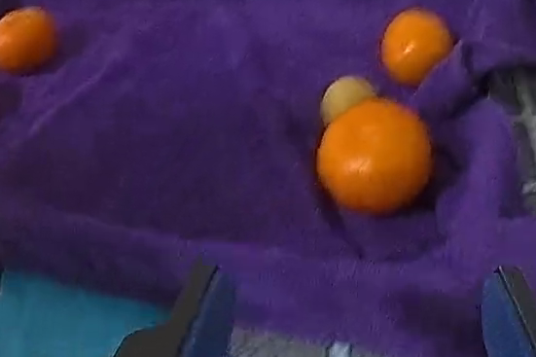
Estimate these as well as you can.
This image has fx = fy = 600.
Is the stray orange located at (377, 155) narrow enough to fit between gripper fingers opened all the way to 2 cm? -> no
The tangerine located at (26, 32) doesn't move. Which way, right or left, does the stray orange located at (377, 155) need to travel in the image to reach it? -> left
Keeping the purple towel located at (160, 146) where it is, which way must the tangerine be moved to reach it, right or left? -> right
